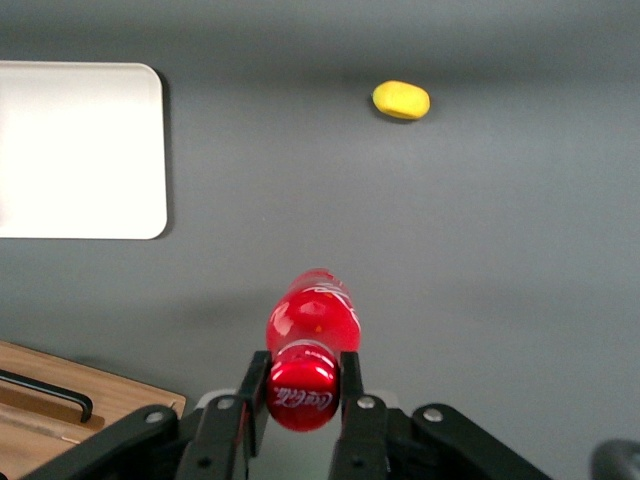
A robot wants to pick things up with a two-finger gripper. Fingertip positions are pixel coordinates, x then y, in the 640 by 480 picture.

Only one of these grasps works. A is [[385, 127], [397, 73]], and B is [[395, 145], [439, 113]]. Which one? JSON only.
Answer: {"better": "A", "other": "misses"}

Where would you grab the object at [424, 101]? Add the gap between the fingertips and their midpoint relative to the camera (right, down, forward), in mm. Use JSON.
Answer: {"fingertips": [[393, 124], [406, 81]], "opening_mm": 66, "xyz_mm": [114, -209, 586]}

